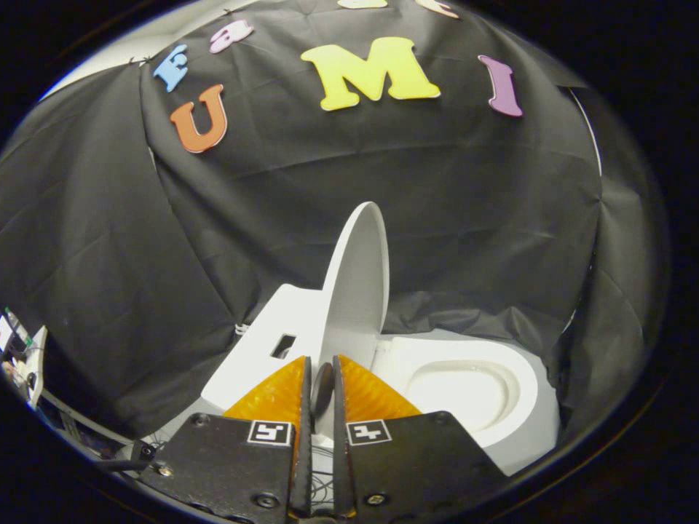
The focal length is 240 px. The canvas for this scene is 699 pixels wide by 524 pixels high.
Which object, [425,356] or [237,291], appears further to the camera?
[237,291]

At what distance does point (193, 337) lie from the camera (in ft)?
3.173

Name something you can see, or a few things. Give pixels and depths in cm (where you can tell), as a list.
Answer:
- white toilet seat [471,364]: 47.7 cm
- raised white plastic toilet lid [354,291]
- black cloth wall [92,255]

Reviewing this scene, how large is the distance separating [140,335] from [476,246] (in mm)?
1584

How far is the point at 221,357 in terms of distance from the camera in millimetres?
1051

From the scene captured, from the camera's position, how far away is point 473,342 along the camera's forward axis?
50.8 cm

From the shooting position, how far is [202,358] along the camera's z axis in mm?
997

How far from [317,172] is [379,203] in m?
0.264

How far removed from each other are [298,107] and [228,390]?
94.3 centimetres

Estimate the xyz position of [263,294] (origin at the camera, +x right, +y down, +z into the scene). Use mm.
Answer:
(-480, 210, 1253)

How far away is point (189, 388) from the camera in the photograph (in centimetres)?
80.3

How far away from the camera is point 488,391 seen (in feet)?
1.480

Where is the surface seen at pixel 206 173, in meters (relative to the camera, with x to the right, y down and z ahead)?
(-0.631, -0.468, 0.841)

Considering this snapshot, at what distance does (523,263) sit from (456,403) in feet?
2.364

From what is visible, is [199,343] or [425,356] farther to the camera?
[199,343]

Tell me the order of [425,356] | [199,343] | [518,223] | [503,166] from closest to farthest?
[425,356], [503,166], [518,223], [199,343]

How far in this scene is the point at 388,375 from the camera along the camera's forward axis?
0.458 m

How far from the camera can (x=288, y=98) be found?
61.7cm
